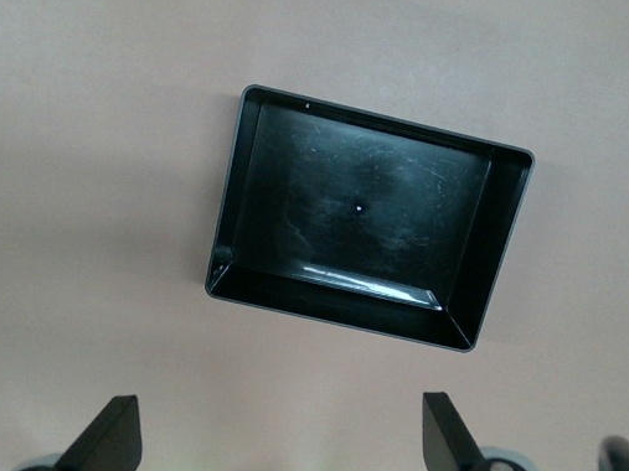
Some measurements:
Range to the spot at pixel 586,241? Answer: about 630 millimetres
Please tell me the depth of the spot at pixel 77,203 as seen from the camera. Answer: about 626 millimetres
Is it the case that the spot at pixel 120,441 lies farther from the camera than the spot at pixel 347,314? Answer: no
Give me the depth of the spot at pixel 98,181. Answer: about 618 millimetres
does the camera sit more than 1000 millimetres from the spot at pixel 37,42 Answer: no
